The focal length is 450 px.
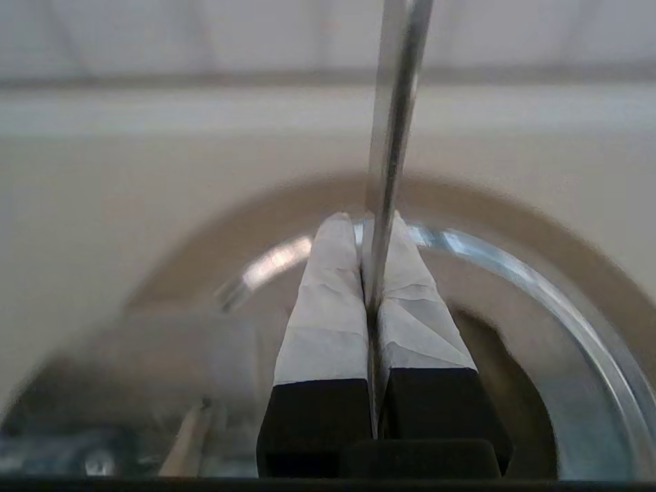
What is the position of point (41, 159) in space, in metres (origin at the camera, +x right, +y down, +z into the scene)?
(-0.196, -0.059, 0.298)

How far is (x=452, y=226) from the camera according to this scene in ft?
0.862

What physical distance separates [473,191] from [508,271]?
0.055 metres

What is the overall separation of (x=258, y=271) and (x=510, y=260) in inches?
5.66

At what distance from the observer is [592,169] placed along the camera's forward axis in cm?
28.9

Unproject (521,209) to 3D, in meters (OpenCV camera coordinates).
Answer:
(0.118, -0.022, 0.273)

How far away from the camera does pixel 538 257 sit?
0.827 feet

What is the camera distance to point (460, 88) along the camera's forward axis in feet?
0.987

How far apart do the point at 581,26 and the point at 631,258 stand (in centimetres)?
14.8

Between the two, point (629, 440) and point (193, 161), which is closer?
point (629, 440)

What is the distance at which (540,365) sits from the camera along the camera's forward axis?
0.230m

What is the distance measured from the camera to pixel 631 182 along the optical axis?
0.285 metres

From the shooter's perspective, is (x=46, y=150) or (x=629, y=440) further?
(x=46, y=150)

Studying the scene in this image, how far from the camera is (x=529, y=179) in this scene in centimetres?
28.6

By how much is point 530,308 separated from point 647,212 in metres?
0.105

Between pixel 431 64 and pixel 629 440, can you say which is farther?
pixel 431 64

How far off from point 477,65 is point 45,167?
299mm

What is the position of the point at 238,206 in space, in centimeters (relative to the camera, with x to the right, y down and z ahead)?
(-5.6, -2.4, 27.4)

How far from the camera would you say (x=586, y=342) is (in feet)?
0.763

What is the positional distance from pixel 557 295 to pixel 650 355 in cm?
5.3

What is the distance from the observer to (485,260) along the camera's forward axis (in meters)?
0.255
